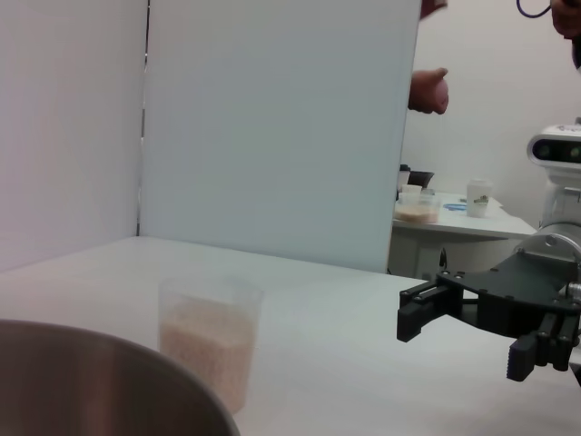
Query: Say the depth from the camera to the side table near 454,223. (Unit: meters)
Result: 1.586
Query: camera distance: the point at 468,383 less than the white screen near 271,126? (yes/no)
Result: yes
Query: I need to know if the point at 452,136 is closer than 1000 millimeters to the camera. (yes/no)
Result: no
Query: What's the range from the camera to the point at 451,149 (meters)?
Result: 2.408
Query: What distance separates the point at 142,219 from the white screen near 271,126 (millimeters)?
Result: 260
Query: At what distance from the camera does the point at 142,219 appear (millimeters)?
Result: 876
